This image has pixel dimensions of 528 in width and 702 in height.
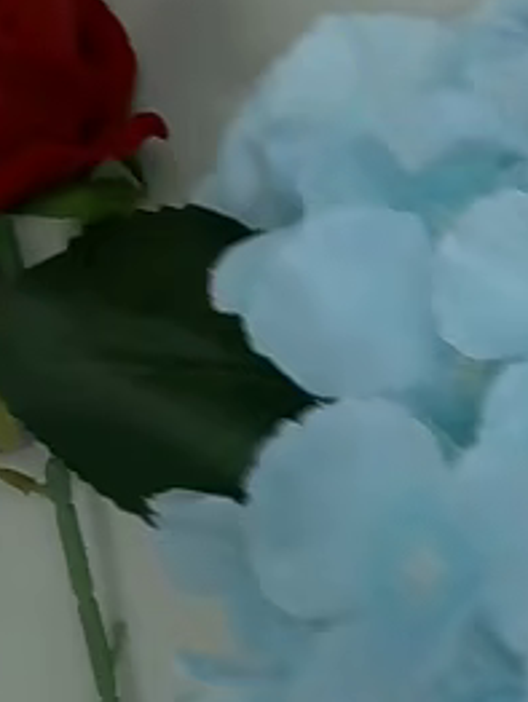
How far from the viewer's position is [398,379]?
0.158m

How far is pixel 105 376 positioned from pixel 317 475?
0.067 m

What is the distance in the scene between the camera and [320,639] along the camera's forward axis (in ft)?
0.506

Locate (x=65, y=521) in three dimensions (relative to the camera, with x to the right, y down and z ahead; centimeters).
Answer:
(-5.4, 4.6, 28.8)

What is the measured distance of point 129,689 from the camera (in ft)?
1.009

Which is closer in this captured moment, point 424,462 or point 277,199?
point 424,462

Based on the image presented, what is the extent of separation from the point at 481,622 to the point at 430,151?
0.250ft

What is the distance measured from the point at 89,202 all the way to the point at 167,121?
0.106 ft

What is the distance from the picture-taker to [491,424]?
140 mm

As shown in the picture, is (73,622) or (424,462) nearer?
(424,462)

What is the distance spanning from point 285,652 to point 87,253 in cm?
9.7

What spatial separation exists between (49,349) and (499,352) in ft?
0.322

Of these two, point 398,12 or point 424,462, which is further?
point 398,12

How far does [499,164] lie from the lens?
177 mm

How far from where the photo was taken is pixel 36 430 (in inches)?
8.55

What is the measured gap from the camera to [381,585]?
0.482 ft

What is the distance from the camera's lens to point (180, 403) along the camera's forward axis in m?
0.199

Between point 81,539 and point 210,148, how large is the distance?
0.117 meters

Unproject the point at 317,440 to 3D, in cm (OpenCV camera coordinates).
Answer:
(0.7, 1.3, 15.1)

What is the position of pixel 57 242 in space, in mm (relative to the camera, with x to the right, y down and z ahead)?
(-48, -26, 243)

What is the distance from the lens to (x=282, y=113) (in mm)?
188

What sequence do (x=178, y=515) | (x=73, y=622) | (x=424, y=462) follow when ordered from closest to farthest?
(x=424, y=462), (x=178, y=515), (x=73, y=622)

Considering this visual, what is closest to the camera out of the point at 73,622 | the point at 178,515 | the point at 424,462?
the point at 424,462
